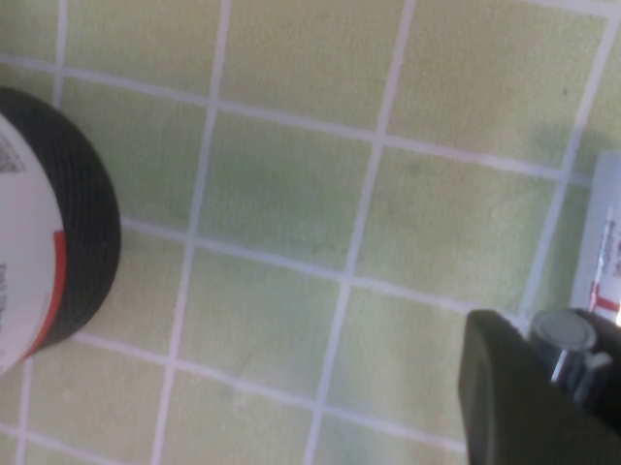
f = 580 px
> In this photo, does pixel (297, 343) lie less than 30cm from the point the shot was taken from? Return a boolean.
True
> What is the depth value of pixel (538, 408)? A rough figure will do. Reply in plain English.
Depth: 8cm.
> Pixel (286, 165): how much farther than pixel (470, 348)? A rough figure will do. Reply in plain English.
6cm farther.
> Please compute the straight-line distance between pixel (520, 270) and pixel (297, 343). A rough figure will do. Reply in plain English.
Somewhere around 7cm.
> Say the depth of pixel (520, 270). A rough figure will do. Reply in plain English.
About 16cm from the camera.
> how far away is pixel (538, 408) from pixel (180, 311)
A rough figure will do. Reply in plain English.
Looks like 13cm.
